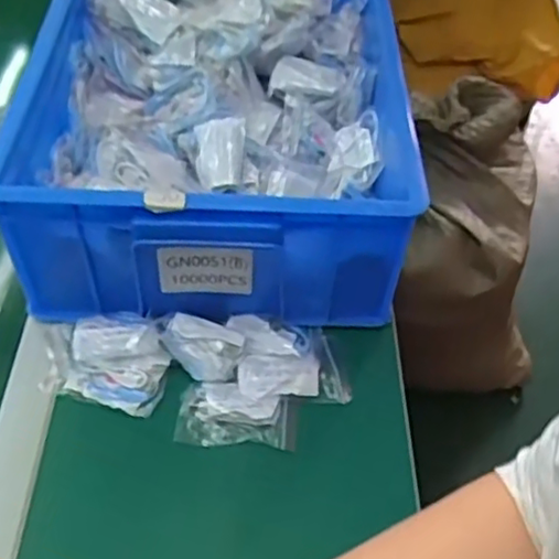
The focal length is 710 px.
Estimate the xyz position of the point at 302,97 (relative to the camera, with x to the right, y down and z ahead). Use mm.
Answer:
(23, -184, 709)

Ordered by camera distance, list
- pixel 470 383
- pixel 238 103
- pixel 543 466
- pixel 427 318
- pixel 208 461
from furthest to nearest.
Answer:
pixel 470 383
pixel 427 318
pixel 238 103
pixel 208 461
pixel 543 466

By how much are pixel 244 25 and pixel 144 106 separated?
12.9cm

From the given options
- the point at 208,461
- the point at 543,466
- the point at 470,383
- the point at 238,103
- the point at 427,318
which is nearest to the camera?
the point at 543,466

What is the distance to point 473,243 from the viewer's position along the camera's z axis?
1143 mm

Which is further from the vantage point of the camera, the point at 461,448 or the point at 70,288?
the point at 461,448

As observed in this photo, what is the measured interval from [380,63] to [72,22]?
1.017 feet

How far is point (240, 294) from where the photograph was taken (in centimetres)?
64.0

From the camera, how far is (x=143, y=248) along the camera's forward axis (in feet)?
1.879

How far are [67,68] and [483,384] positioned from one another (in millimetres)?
1072

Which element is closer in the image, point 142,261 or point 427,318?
point 142,261

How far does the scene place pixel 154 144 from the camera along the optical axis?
68.8cm

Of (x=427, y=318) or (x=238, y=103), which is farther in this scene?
(x=427, y=318)

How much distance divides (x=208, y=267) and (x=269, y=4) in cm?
29.9

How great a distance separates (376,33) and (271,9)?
0.113 meters

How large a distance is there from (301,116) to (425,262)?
1.517 feet

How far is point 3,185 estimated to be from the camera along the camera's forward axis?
1.759ft

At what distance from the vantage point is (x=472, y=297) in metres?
1.136

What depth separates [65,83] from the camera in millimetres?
661

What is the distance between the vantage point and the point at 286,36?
718 mm

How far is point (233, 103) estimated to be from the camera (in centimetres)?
70.4

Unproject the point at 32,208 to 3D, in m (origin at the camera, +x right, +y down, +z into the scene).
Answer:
(-0.185, -0.053, 0.543)

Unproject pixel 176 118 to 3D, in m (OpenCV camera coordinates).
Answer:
(-0.102, -0.161, 0.711)
